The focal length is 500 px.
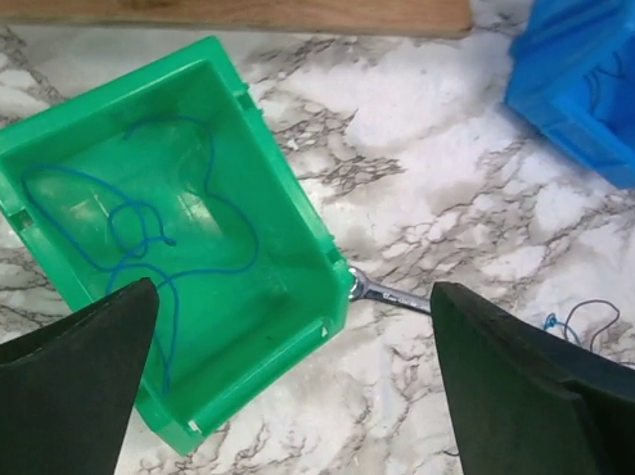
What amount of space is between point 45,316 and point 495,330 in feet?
0.827

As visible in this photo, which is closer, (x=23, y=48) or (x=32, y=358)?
(x=32, y=358)

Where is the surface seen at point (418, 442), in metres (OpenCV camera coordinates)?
(0.076, 0.155, 0.380)

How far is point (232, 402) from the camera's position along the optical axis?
0.899ft

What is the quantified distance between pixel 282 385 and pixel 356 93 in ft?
0.693

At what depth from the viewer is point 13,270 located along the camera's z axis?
0.267m

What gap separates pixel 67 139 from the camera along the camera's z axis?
23.2 centimetres

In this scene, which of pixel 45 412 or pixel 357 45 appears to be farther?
pixel 357 45

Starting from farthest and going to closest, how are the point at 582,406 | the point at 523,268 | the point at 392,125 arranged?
the point at 523,268 → the point at 392,125 → the point at 582,406

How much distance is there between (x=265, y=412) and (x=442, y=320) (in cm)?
22.3

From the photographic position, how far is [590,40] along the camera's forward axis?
13.78 inches

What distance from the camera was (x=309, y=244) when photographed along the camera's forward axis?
264mm

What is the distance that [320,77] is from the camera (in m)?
0.351

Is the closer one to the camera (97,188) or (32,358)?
(32,358)

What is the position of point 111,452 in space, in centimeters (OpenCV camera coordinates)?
(-4.6, 4.8, 11.3)

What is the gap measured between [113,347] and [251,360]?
0.177m

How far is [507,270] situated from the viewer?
1.393ft

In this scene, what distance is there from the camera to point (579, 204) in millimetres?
468

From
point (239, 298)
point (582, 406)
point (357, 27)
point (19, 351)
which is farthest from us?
point (357, 27)

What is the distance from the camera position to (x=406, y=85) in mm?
384

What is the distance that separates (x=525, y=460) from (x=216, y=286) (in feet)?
0.814

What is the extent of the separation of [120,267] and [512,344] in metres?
0.244

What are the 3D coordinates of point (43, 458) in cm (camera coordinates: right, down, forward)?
(-4.6, 3.7, 8.4)
